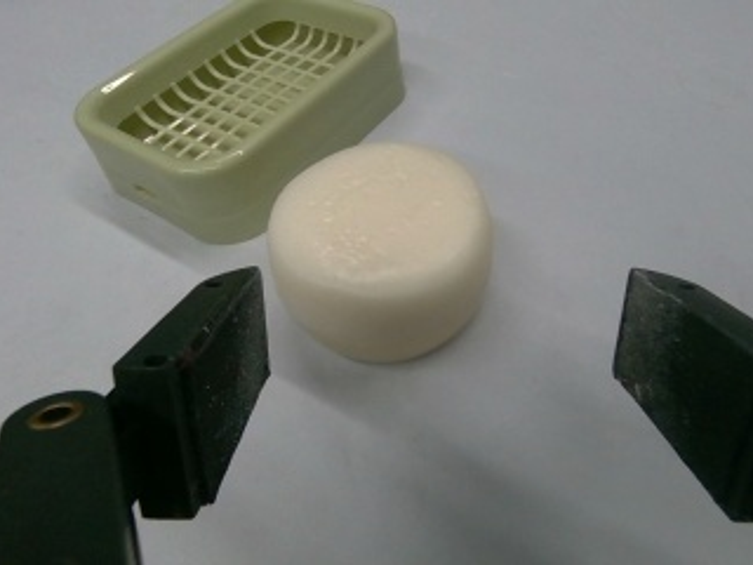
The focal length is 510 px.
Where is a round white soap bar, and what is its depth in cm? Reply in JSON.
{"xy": [380, 217], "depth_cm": 14.3}
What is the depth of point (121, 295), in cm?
18.0
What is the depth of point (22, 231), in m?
0.203
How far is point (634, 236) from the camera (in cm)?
17.8
